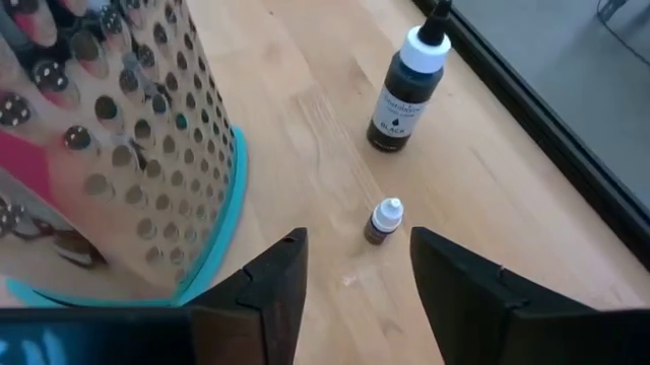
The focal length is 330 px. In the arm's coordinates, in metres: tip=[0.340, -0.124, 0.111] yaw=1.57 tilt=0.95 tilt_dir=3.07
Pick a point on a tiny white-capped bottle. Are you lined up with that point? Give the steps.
Tiny white-capped bottle: pixel (384, 221)
Spot straight below the gripper: (326, 314)
Error right in the picture ≈ 0.031 m
Error up in the picture ≈ 0.047 m
Picture right, in the arm's axes = (cos(yaw), sin(yaw)) = (cos(1.57), sin(1.57)) = (0.001, 1.000)
Picture up, in the arm's axes = (-sin(yaw), cos(yaw)) = (-1.000, 0.001)
Move = error right × picture right + error up × picture up = 0.031 × (0.001, 1.000) + 0.047 × (-1.000, 0.001) = (-0.047, 0.031) m
New position = tip + move = (0.340, -0.124) + (-0.047, 0.031) = (0.293, -0.093) m
Length of the move = √((-0.047)² + 0.031²) = 0.056 m
Lined up (within 0.02 m)? 0.056 ≥ 0.02, so no
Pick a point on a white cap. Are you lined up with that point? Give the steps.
White cap: pixel (424, 52)
Spot straight below the gripper: (326, 314)
Error right in the picture ≈ 0.046 m
Error up in the picture ≈ 0.125 m
Picture right, in the arm's axes = (cos(yaw), sin(yaw)) = (cos(1.57), sin(1.57)) = (0.001, 1.000)
Picture up, in the arm's axes = (-sin(yaw), cos(yaw)) = (-1.000, 0.001)
Move = error right × picture right + error up × picture up = 0.046 × (0.001, 1.000) + 0.125 × (-1.000, 0.001) = (-0.125, 0.046) m
New position = tip + move = (0.340, -0.124) + (-0.125, 0.046) = (0.215, -0.078) m
Length of the move = √((-0.125)² + 0.046²) = 0.133 m
Lined up (within 0.02 m)? 0.133 ≥ 0.02, so no
